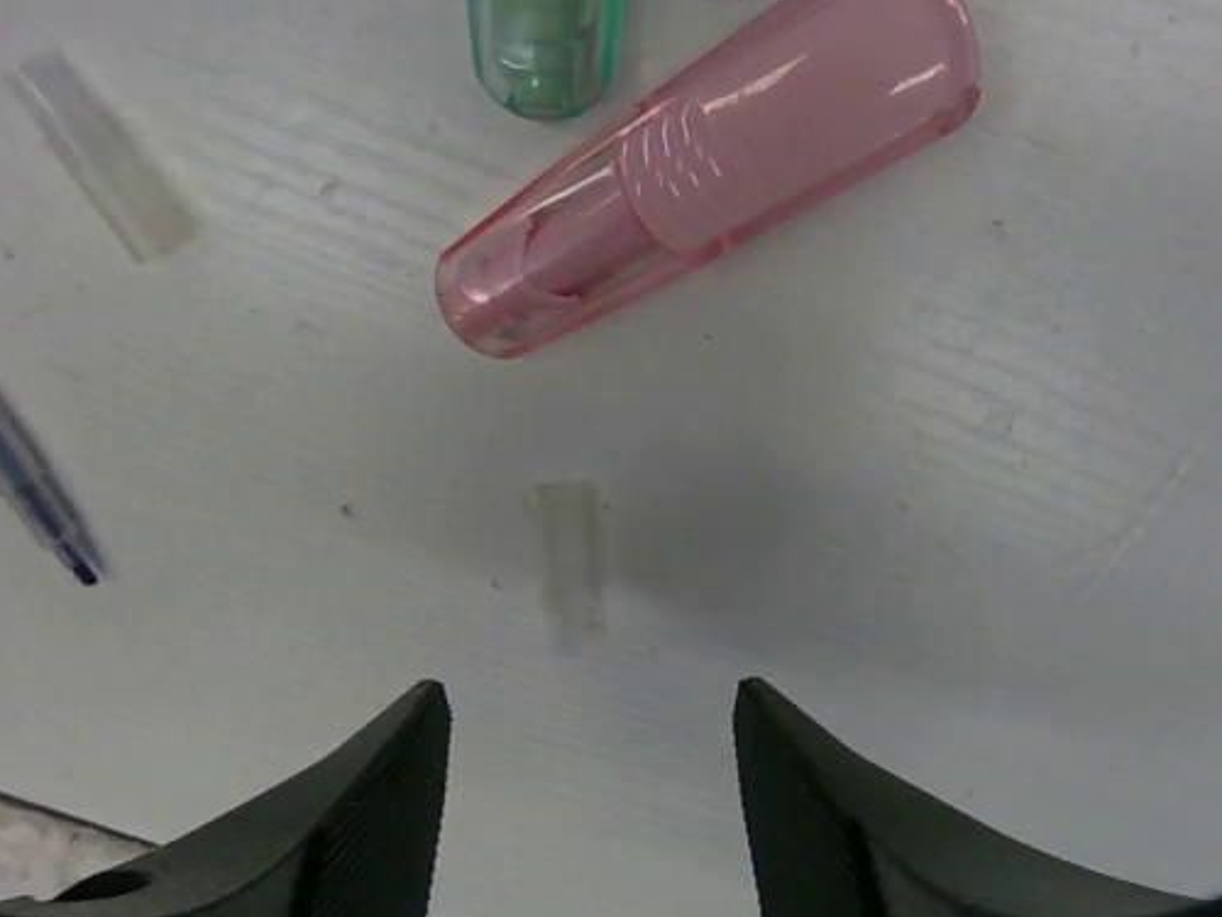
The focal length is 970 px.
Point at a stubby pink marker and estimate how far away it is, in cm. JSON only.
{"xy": [714, 157], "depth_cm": 13.4}
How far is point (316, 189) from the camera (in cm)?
15.7
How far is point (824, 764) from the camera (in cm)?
10.7
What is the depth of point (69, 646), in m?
0.22
